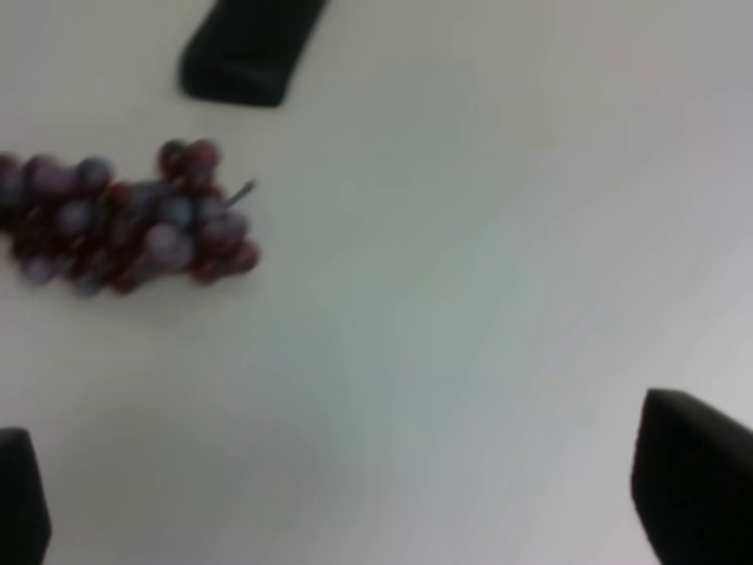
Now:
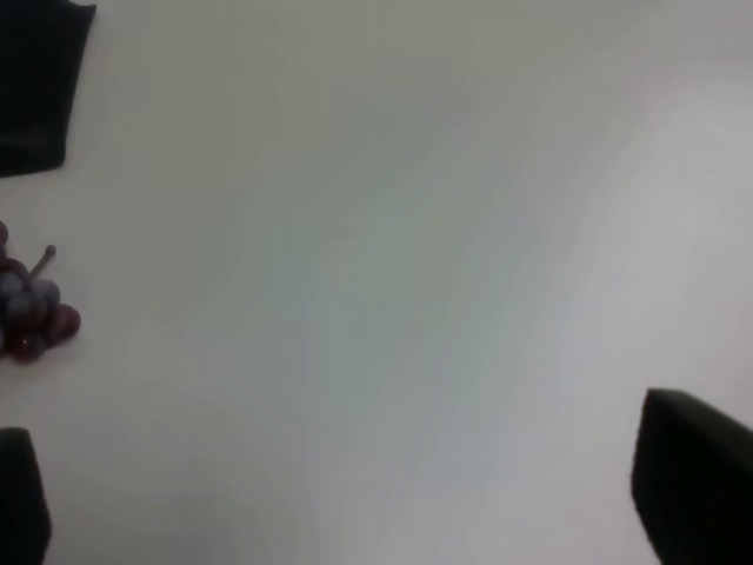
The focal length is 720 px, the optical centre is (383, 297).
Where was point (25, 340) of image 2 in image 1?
[209, 264]
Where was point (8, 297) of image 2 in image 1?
[205, 220]
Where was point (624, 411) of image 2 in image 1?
out of view
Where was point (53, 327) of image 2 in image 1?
[236, 258]
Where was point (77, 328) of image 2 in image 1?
[256, 264]
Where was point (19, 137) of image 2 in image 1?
[250, 69]
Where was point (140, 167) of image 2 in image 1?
[350, 124]
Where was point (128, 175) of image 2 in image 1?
[338, 130]
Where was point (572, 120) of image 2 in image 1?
out of view
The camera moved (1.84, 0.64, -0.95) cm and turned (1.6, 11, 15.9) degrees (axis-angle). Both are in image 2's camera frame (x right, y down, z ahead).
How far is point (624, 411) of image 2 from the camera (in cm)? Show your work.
Same point in image 1: out of view, so can't triangulate
Estimated depth ~ 38.7 cm
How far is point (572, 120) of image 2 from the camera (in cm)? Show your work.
Same point in image 1: out of view, so can't triangulate
Estimated depth ~ 50.3 cm
